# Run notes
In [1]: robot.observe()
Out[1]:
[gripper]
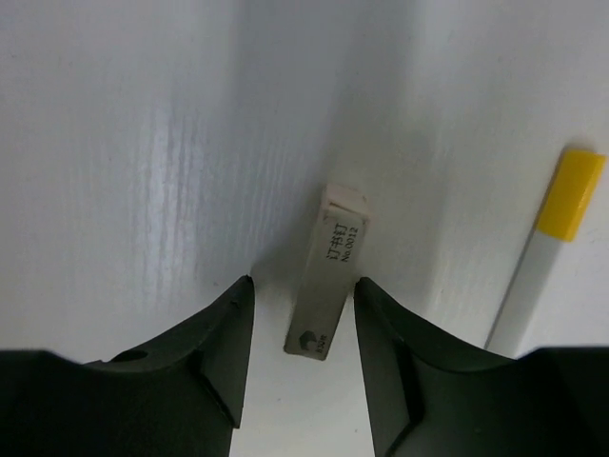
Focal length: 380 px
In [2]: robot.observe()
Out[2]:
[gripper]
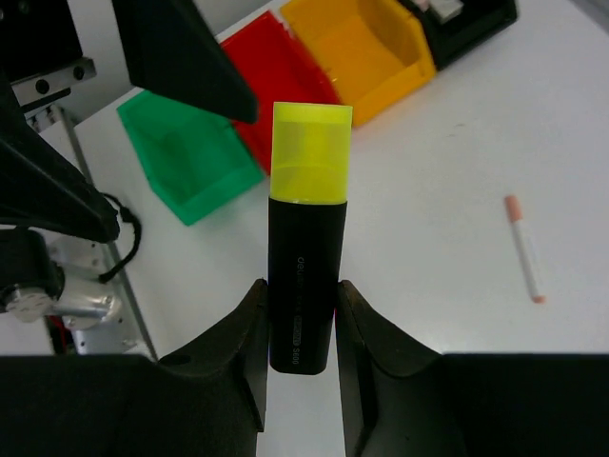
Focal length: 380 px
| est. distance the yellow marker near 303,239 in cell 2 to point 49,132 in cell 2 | 654mm |
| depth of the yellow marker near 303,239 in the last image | 132mm |
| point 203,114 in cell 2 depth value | 555mm |
